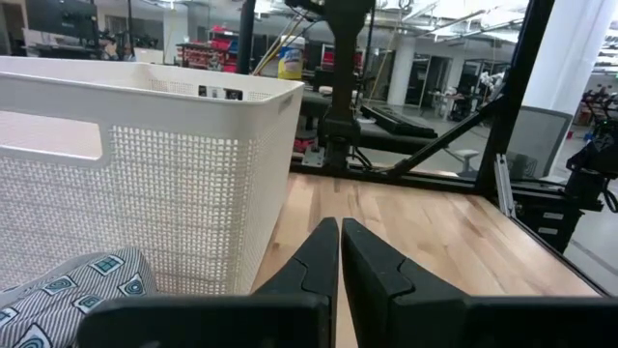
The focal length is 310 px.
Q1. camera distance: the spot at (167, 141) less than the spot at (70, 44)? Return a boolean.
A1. True

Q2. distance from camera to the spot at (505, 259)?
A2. 52.5 cm.

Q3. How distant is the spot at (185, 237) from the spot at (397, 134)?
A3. 97.3 cm.

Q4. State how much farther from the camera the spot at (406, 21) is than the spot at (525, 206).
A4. 389.1 cm.

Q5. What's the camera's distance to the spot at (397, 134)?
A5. 110.5 cm.

